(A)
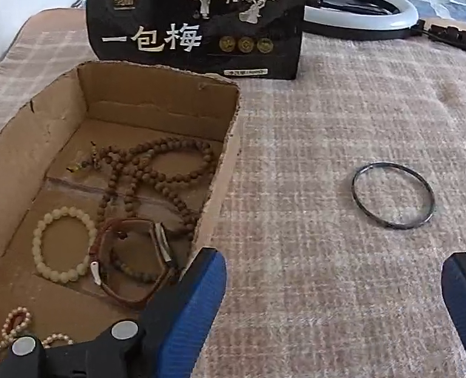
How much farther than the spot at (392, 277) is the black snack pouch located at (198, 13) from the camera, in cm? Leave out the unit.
12.3
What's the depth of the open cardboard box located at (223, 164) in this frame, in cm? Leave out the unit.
22.6
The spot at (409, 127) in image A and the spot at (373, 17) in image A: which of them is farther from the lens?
spot at (373, 17) in image A
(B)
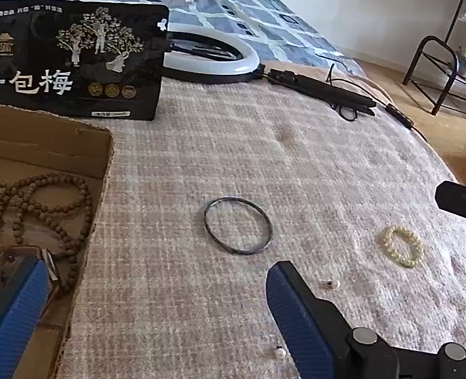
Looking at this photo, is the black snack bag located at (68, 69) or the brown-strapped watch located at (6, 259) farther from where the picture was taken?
black snack bag
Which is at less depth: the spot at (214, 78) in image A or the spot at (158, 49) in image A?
spot at (214, 78) in image A
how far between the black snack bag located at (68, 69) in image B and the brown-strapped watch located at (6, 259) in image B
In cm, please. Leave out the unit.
23.2
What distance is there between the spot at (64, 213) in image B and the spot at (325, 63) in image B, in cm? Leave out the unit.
73.1
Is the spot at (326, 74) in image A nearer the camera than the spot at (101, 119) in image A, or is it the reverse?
spot at (101, 119) in image A
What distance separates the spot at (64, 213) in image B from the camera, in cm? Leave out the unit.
27.7
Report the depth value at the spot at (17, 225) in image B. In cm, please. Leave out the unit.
24.8
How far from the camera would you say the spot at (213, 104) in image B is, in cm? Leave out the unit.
48.5
